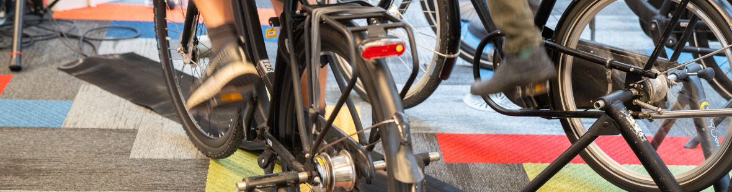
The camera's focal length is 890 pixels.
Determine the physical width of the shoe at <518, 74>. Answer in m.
Something like 0.12m.
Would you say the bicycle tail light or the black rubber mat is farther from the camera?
The black rubber mat is deeper.
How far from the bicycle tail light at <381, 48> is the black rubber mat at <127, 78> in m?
I'd say 2.06m.
